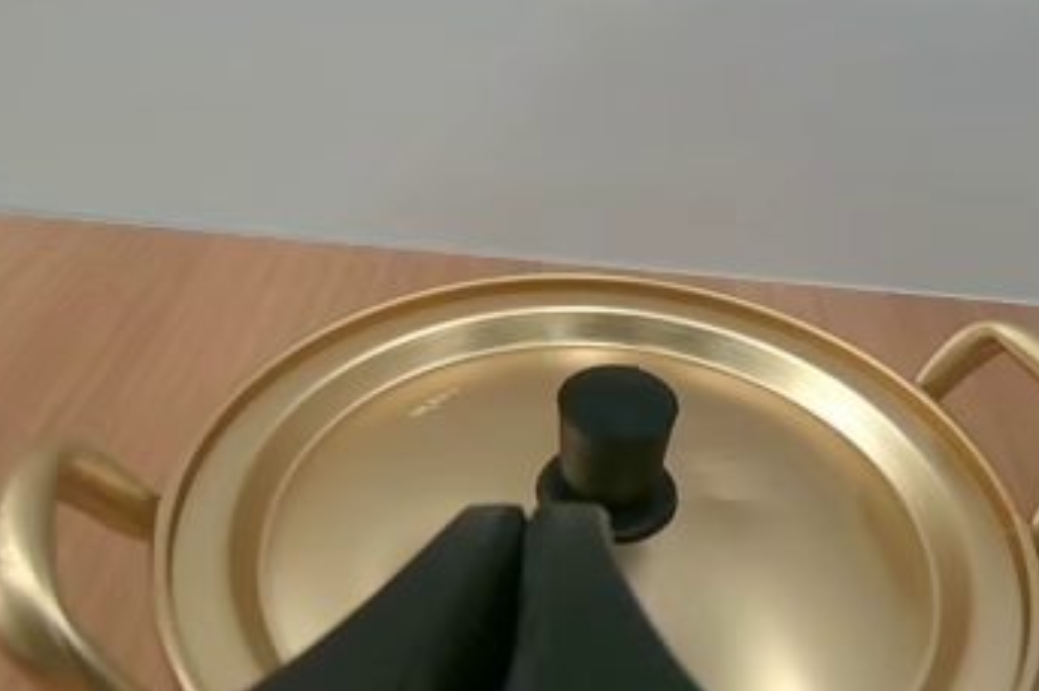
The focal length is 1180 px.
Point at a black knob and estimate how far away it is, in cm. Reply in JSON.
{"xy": [616, 407], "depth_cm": 21.5}
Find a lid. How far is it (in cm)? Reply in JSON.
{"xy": [837, 568], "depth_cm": 23.2}
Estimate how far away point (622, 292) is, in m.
0.300
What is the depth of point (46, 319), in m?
0.374
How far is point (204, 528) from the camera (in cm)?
21.3
